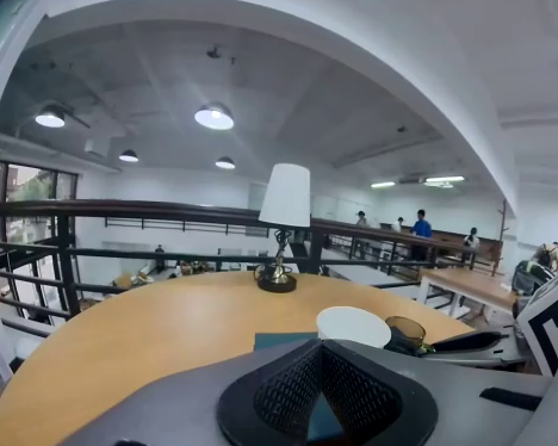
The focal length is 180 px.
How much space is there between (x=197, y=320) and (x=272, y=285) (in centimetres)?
23.8

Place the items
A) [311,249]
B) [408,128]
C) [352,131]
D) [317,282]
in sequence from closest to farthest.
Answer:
1. [317,282]
2. [311,249]
3. [408,128]
4. [352,131]

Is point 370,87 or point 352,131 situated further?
point 352,131

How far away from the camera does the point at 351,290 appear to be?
1.868ft

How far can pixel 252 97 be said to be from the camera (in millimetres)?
3612

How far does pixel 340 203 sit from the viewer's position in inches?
244.46

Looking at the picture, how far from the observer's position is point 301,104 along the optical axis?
3.598 m

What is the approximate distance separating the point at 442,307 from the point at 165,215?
2615mm

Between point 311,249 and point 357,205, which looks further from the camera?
point 357,205

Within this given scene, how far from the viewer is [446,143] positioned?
2.853 meters

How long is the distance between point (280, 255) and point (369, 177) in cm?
689.6

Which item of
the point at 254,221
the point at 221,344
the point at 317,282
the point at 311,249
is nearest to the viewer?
the point at 221,344

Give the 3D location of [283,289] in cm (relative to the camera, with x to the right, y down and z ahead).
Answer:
(0.8, 19.6, 51.7)

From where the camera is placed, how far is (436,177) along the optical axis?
4036 mm

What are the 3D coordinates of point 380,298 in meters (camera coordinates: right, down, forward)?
(0.338, 0.252, 0.508)

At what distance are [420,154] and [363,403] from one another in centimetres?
541.7

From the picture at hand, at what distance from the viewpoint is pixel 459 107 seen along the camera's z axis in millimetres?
1168

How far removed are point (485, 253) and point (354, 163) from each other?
16.075ft

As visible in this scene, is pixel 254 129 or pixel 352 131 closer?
pixel 352 131

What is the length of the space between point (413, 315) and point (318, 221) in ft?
2.059

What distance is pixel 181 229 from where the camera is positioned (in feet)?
17.500

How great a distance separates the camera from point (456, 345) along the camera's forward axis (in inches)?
4.65

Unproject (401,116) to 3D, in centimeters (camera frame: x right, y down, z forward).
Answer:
(227.5, -223.4, 288.9)
